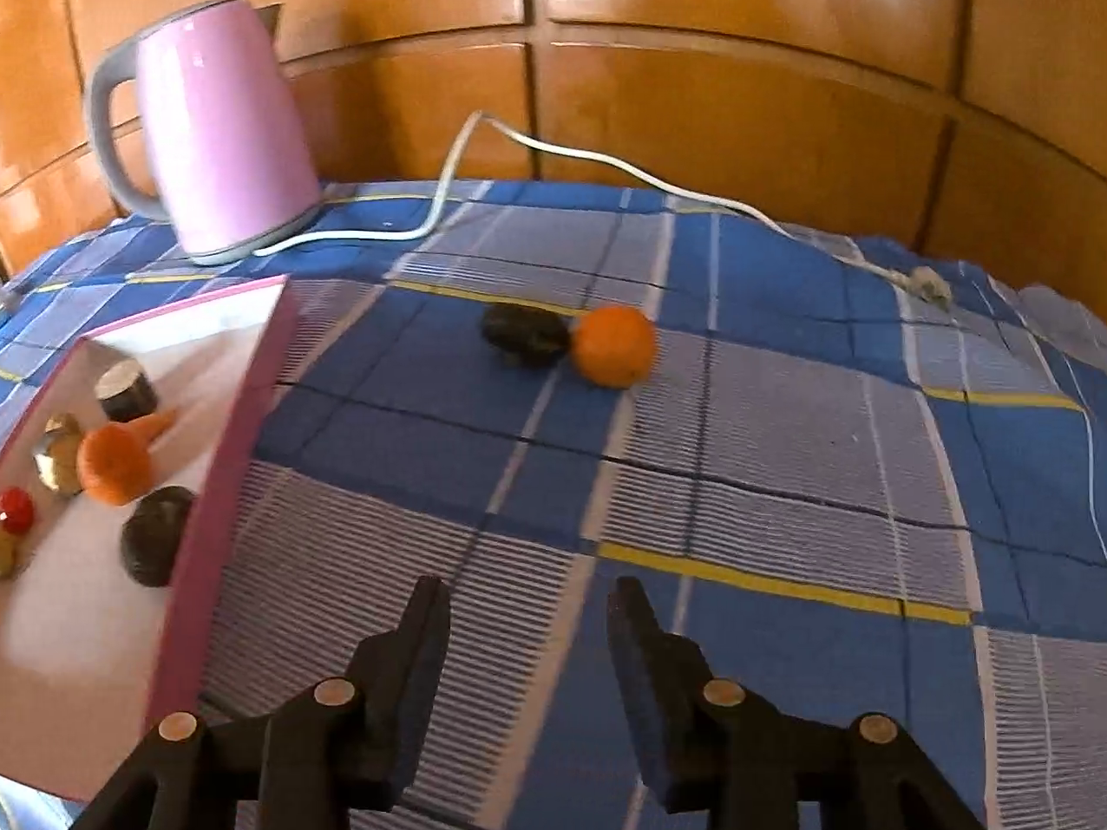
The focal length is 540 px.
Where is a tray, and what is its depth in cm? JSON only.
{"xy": [227, 468], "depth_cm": 19.7}
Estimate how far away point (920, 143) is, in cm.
32.1
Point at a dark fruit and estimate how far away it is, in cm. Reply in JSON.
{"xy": [525, 334], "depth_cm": 25.0}
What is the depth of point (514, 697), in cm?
15.3
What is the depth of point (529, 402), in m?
0.254
